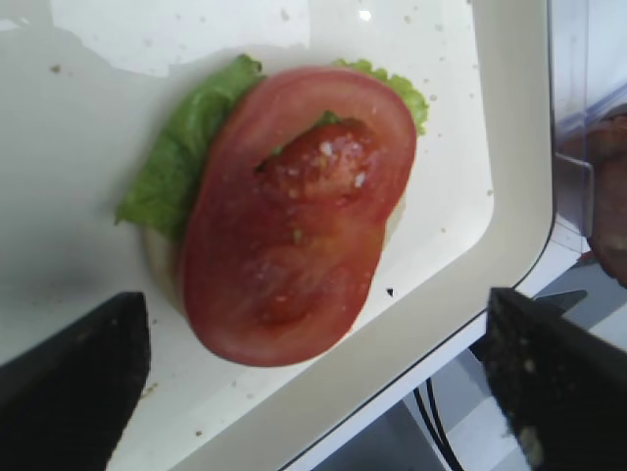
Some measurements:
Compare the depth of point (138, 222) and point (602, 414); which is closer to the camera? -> point (602, 414)
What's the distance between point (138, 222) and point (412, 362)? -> 12.9 cm
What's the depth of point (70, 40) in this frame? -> 11.5 cm
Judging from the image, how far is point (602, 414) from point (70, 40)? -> 13.2 cm
